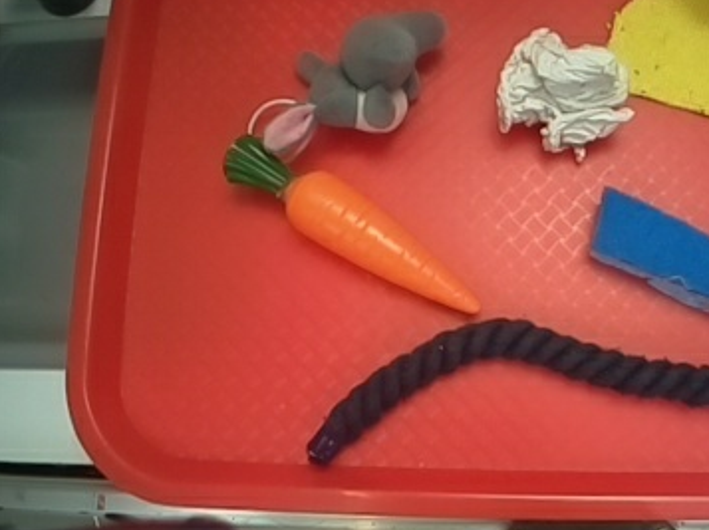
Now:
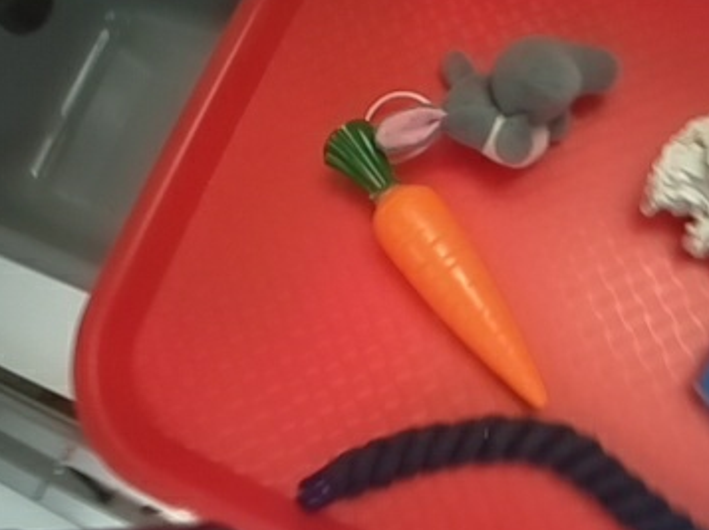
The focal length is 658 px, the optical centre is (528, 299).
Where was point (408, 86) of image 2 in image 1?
[274, 95]
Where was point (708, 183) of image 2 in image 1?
[543, 90]
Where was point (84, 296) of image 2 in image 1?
[59, 373]
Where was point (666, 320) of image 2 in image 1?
[551, 210]
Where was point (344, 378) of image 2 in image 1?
[311, 351]
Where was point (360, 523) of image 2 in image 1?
[368, 460]
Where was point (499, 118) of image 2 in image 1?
[360, 94]
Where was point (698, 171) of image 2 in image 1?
[532, 83]
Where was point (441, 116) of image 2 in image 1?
[312, 108]
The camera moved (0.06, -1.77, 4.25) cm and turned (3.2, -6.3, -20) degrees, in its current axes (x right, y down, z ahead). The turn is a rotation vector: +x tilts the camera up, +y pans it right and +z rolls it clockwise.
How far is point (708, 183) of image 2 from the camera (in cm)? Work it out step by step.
In image 1: (543, 90)
Lens distortion: small
Without the rotation = (543, 90) rotated by (-3.2, 6.3, 20) degrees = (678, 157)
Parallax in x = 678 - 708 = -30 px
Pixels from centre = 678 - 528 = 150 px
Depth = (focal length · move right - pixels from centre · move ahead) / parallax = (658 · 0.06 - 150 · 4.25) / (-30) = (39.48 - 637.5) / (-30) = -598.02 / (-30) = 19.9 cm
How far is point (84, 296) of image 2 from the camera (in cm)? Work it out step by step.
In image 1: (59, 373)
Lens distortion: too large to triangulate
Depth ≈ 23.4 cm
